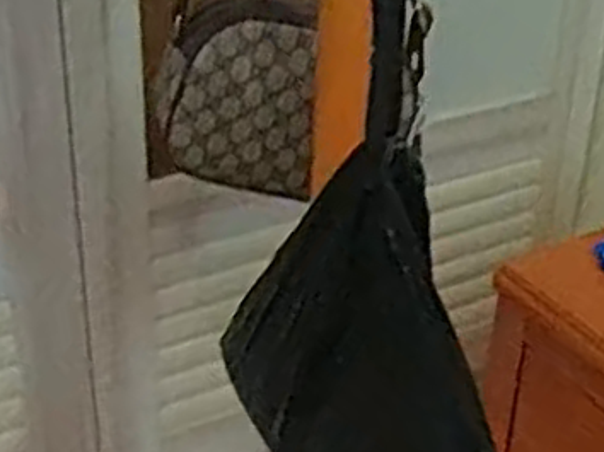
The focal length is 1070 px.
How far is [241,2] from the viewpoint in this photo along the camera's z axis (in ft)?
2.61

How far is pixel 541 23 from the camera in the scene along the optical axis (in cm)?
133.6

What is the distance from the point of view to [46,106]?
105.6cm

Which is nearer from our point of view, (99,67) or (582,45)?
(99,67)

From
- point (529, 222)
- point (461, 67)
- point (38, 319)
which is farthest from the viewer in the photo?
point (529, 222)

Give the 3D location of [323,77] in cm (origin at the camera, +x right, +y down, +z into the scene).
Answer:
(1.6, -10.8, 77.2)

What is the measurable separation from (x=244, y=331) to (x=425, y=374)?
16.2cm

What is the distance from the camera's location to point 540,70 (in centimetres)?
137.5

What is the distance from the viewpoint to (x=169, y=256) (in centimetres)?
124.0

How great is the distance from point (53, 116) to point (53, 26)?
0.332 feet

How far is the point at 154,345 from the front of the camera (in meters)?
1.28

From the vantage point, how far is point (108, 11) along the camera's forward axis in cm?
102.8

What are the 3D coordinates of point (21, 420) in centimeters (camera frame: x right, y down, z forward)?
(-31.7, 22.0, 124.0)

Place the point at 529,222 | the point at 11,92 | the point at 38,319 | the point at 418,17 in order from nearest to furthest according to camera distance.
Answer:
the point at 418,17 → the point at 11,92 → the point at 38,319 → the point at 529,222

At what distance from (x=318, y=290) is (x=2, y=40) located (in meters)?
0.42

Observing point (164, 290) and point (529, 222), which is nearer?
point (164, 290)

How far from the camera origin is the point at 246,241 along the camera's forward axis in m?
1.28

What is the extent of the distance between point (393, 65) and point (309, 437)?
0.949ft

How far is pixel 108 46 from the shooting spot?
1049 millimetres

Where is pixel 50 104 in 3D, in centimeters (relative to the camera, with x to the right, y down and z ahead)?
(-24.6, -11.9, 105.8)

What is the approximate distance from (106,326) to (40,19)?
393 mm

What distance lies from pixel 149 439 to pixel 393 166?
74.2 cm
